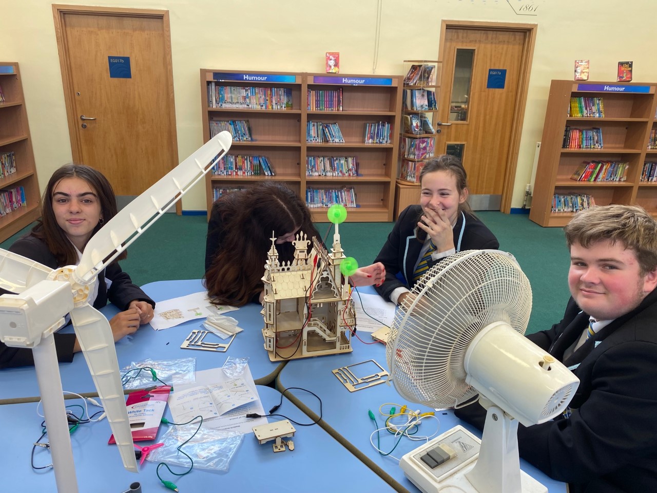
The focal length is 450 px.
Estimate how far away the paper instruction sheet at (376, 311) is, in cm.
189.6
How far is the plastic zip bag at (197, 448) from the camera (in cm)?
116.4
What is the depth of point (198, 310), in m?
1.859
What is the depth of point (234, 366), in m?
1.494
